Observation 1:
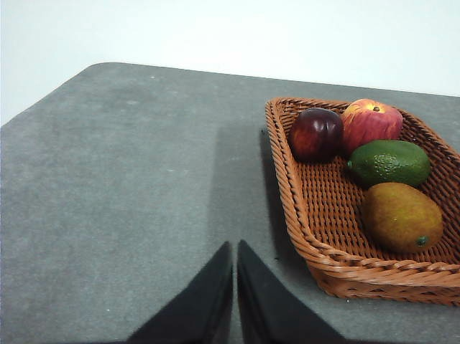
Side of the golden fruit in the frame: right.
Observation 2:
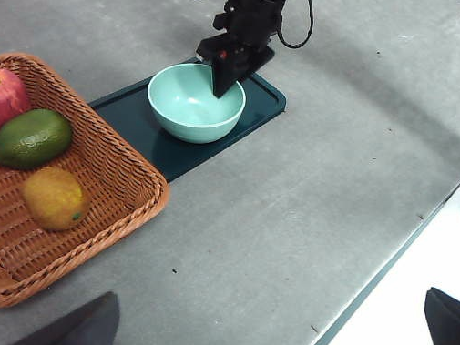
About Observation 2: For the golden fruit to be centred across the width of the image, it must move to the right.
